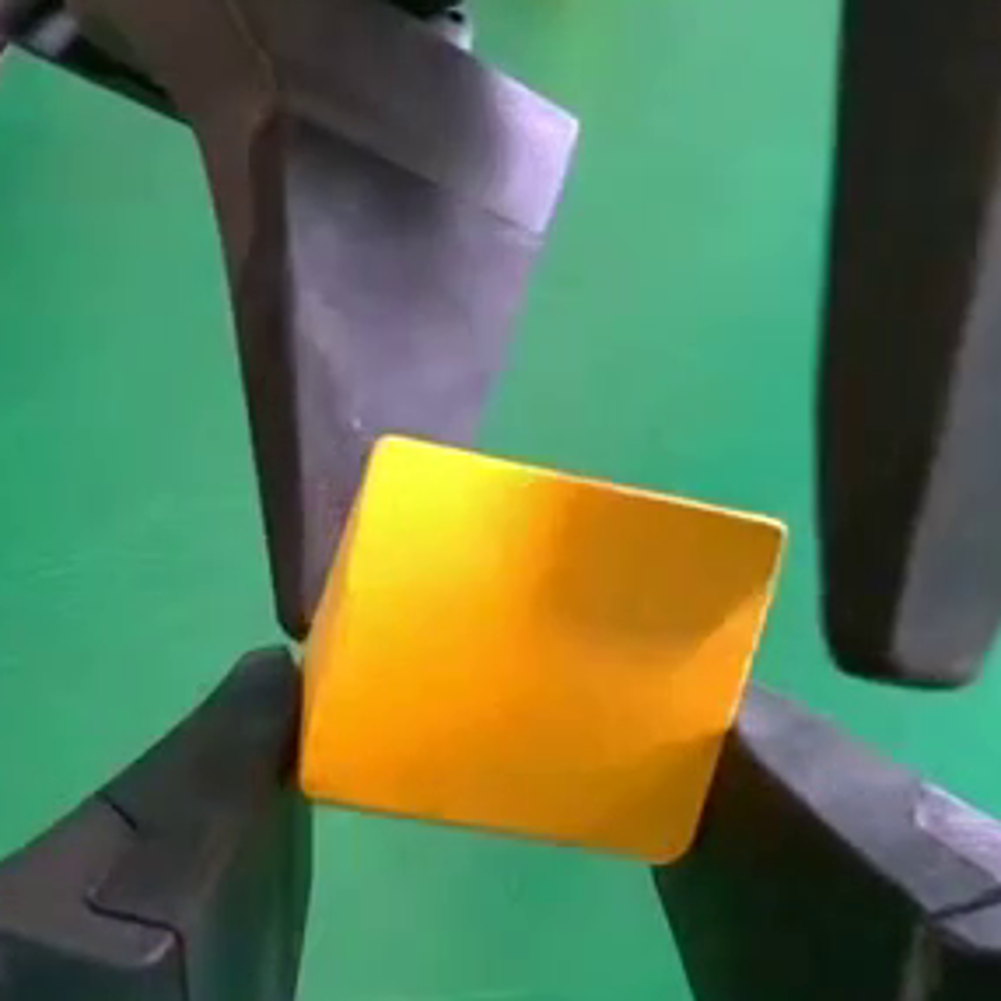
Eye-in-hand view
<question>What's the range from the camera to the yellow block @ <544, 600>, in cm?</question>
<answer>8.6</answer>
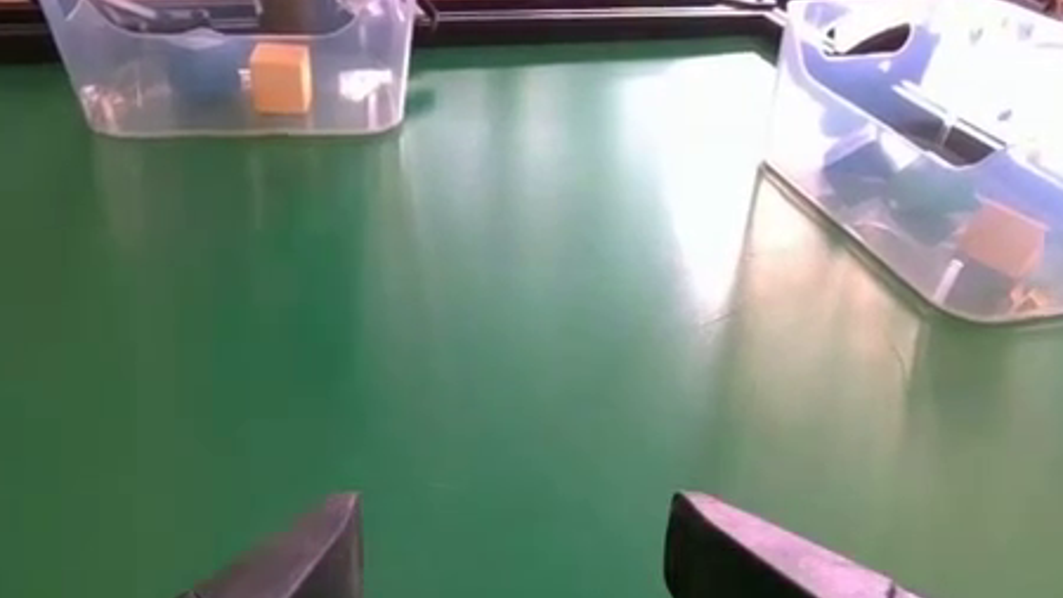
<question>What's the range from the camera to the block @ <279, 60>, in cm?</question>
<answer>42.3</answer>
